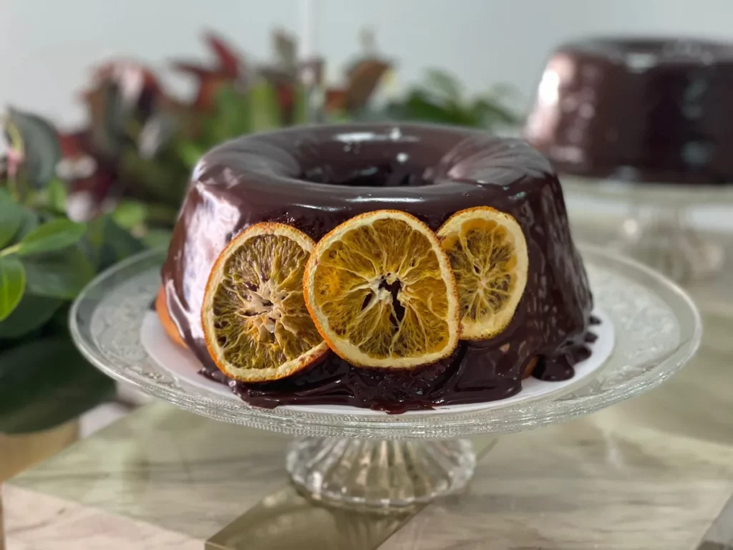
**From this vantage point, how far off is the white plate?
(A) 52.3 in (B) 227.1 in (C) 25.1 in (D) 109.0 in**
C

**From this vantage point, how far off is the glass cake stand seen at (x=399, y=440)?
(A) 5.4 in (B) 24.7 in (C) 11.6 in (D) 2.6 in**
B

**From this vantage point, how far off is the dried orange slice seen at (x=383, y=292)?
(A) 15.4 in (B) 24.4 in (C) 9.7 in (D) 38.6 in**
B

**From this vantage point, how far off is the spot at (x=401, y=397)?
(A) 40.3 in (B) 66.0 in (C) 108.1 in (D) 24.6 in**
D

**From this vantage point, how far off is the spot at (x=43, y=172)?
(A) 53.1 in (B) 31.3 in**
B

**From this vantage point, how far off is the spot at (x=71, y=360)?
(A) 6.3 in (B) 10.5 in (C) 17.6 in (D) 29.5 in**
D

